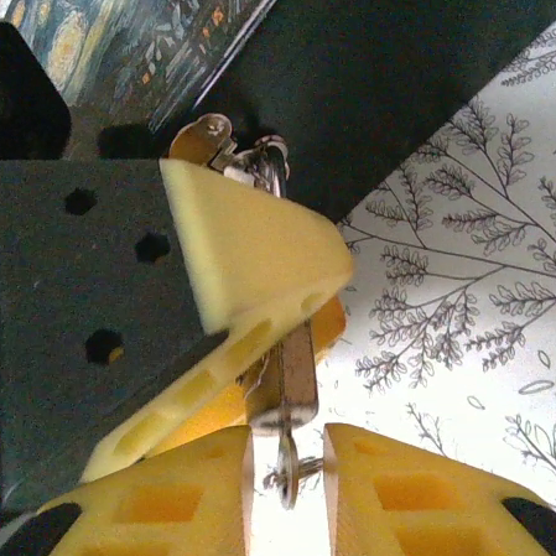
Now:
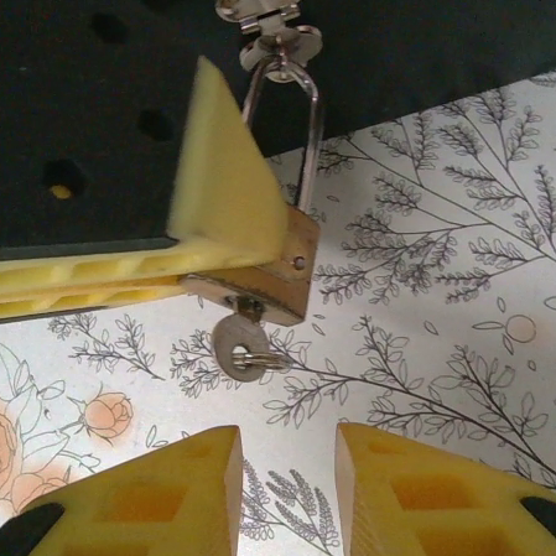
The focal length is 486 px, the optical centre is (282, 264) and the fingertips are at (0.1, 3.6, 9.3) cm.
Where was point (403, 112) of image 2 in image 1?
[385, 173]
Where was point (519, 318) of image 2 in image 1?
out of view
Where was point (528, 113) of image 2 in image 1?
[511, 122]
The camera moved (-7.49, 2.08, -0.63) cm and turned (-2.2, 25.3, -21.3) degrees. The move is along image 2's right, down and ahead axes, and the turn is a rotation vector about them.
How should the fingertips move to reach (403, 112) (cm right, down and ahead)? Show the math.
Match in image 1: (385, 173)
Lens distortion: small
With the camera's turn undone = (385, 173) rotated by (2.2, -25.3, 21.3) degrees = (202, 158)
Parallax in x = 202 - 403 = -201 px
Pixels from centre = 202 - 282 = -80 px
Depth = (focal length · move right - pixels from centre · move ahead) / parallax = (486 · (-7.49) - (-80) · (-0.63)) / (-201) = (-3640.14 - 50.4) / (-201) = -3690.54 / (-201) = 18.4 cm
Right of the camera = (x - centre x) · depth / focal length = (403 - 282) · 18.4 / 486 = 4.6 cm
Down from the camera = (y - centre y) · depth / focal length = (112 - 264) · 18.4 / 486 = -5.8 cm
Offset = (right, down, depth) - fingertips = (4.6, -5.8, 18.4) - (0.1, 3.6, 9.3) = (4.5, -9.4, 9.1) cm
Between the fingers? no
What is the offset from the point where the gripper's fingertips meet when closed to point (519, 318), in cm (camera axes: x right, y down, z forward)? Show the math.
Match in image 1: out of view, so can't triangulate
Depth by eye ≈ 15.6 cm
Right of the camera = (x - centre x) · depth / focal length = (519 - 282) · 15.6 / 486 = 7.6 cm
Down from the camera = (y - centre y) · depth / focal length = (318 - 264) · 15.6 / 486 = 1.7 cm
Offset = (right, down, depth) - fingertips = (7.6, 1.7, 15.6) - (0.1, 3.6, 9.3) = (7.5, -1.9, 6.3) cm
Between the fingers? no
